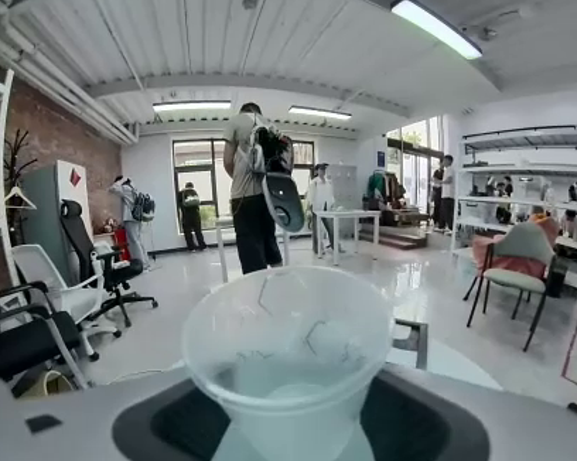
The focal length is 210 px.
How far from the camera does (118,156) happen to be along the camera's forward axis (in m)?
3.86

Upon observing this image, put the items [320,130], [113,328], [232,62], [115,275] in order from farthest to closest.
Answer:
[320,130]
[232,62]
[115,275]
[113,328]

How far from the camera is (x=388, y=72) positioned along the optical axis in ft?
8.79

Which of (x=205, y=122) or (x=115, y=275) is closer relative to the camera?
(x=115, y=275)

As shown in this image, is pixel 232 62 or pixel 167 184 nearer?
pixel 232 62

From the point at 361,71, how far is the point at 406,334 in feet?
12.20

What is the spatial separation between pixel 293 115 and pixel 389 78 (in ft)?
7.30

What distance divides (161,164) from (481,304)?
19.253 ft

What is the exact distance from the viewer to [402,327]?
1.152 ft

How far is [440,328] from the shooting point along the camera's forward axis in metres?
1.30

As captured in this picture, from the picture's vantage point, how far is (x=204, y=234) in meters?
4.91

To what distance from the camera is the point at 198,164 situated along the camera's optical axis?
4.77 meters

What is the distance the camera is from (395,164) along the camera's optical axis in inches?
235.00

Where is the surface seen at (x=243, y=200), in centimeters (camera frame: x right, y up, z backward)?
(-32.5, 22.6, -155.3)

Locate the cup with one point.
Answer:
(287, 348)

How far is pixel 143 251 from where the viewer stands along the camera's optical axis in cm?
294.2

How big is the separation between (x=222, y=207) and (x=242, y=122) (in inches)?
149.84

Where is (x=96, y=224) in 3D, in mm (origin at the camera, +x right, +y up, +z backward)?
(-3101, 188, -2812)
